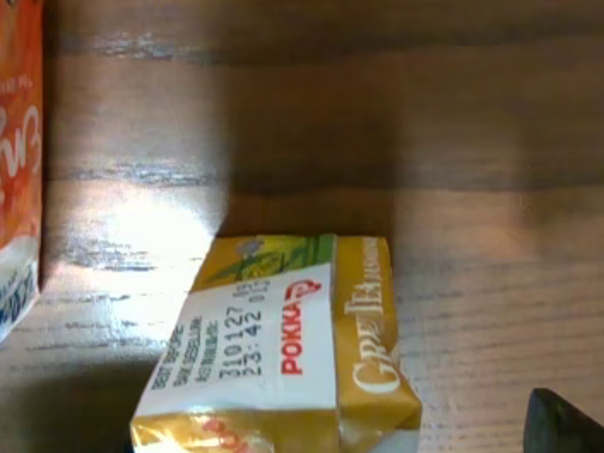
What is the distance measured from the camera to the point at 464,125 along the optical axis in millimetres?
109

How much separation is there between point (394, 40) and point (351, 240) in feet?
0.129

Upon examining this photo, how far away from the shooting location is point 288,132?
110 millimetres

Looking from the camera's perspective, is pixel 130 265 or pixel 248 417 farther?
pixel 130 265

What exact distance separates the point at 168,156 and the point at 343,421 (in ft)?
0.217

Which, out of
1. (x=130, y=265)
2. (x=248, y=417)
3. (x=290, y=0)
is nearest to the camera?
(x=248, y=417)

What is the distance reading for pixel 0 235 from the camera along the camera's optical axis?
0.306 ft

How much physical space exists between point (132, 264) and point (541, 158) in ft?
0.292

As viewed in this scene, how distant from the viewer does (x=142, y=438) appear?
7.1 centimetres

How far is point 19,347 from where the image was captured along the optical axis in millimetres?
131

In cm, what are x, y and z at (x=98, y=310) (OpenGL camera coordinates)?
(-4.5, -1.9, -12.7)

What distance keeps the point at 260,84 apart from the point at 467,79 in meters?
0.040

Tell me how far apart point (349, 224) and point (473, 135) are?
0.101 ft

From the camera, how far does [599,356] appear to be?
0.128m

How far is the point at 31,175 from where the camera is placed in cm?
10.3

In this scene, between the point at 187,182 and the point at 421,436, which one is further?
the point at 421,436

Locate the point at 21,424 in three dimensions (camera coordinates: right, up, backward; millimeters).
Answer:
(-69, -49, -139)

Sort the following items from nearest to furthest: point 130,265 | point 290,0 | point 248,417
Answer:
point 248,417, point 290,0, point 130,265

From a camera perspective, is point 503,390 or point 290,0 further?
point 503,390

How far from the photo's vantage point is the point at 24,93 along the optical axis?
9.4cm

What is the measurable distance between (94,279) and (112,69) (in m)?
0.046

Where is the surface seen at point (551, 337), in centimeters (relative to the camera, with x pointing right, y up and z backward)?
(5.9, -2.6, -12.7)

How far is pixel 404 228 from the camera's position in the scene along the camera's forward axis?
0.117 m
